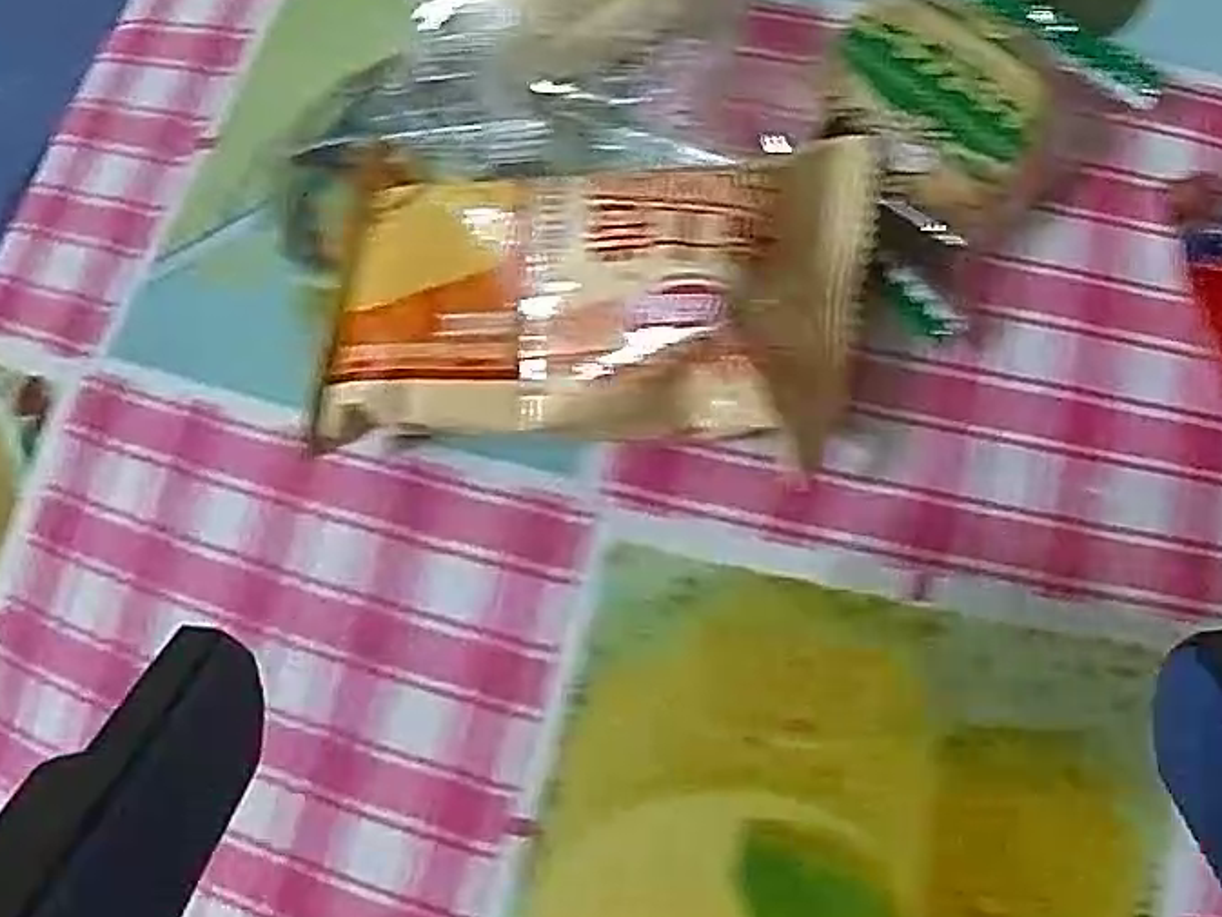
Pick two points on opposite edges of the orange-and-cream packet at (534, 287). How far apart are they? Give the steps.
Actual size ≈ 9.4 cm
Edges: (343, 279), (860, 302)
Size in pixels = √((860 − 343)² + (302 − 279)²) = 518 px
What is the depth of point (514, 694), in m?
0.192
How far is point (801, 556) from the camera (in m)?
0.200
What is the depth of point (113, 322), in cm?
23.0
